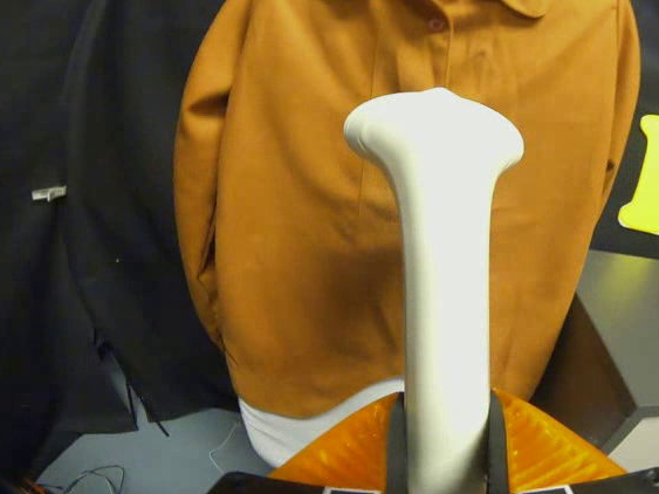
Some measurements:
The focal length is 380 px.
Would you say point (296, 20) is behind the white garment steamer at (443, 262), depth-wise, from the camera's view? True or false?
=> True
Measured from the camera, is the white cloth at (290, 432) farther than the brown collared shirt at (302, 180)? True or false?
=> True
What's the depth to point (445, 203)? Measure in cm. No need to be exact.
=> 12 centimeters
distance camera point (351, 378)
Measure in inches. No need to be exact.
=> 15 inches
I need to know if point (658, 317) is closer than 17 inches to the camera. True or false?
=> True
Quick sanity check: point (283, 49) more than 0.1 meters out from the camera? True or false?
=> True
